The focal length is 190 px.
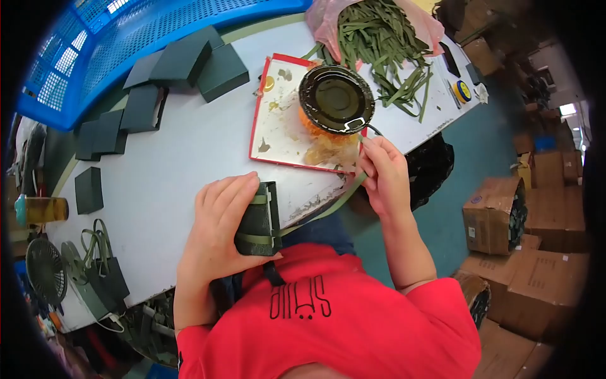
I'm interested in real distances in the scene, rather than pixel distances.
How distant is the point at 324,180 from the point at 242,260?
0.623 feet

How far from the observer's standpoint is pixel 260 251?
0.232 meters

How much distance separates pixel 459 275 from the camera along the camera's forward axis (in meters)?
1.069

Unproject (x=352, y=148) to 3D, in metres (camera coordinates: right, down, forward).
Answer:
(0.078, -0.066, 0.292)

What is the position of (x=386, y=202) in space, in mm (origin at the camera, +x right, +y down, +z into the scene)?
(113, 17, 246)

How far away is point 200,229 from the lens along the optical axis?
20.7 centimetres

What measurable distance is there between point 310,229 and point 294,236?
43 millimetres

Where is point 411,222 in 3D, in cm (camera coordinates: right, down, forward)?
(16.3, 4.8, 25.3)

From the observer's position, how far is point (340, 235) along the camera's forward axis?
467 millimetres

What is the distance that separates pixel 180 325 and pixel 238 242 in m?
0.231

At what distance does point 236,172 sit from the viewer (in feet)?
1.014

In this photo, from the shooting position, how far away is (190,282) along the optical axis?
0.214 meters

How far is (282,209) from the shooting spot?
0.321 m

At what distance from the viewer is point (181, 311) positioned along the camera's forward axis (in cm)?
23.2

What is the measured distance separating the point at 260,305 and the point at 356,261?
0.849ft

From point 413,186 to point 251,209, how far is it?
3.128ft

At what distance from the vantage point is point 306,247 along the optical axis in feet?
1.400
